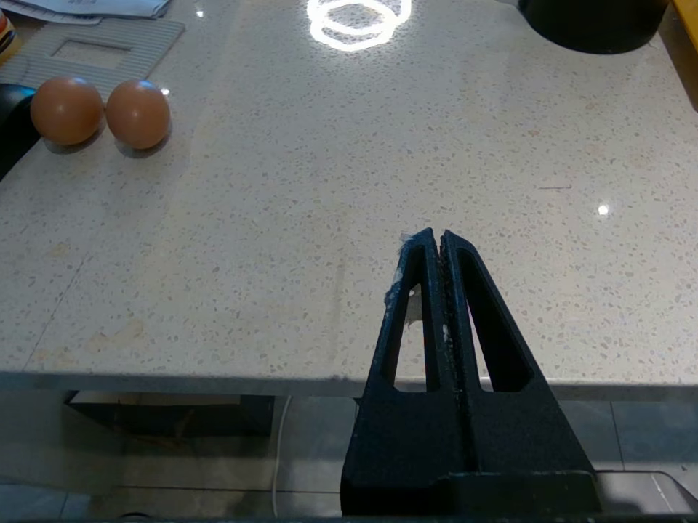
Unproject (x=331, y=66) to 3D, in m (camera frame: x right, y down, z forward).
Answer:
(-0.015, -0.182, 0.440)

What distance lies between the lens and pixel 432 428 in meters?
0.076

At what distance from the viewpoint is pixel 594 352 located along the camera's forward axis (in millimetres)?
275

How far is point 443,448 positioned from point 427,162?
1.047 feet

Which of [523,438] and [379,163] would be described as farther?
[379,163]

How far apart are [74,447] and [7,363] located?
0.805m

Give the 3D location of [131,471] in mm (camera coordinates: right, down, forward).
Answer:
(-489, 479, 1105)

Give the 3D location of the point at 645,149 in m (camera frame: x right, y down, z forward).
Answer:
(0.242, -0.091, 0.361)

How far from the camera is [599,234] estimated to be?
1.050ft

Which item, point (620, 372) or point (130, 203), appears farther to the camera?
point (130, 203)

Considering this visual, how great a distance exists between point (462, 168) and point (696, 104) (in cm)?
22.8

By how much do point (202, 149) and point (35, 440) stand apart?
781 mm

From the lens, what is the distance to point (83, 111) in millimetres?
392

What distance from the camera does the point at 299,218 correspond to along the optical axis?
348 mm

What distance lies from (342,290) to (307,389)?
67 mm

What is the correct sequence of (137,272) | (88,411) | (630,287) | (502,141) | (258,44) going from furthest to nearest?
(88,411), (258,44), (502,141), (137,272), (630,287)

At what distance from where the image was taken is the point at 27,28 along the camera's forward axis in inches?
19.69

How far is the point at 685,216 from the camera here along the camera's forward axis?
0.323 m

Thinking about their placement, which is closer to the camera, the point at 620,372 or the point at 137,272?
the point at 620,372

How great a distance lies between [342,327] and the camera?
0.298m

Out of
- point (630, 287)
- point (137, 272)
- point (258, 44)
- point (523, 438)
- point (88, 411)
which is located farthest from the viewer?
point (88, 411)

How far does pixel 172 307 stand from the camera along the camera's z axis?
318mm
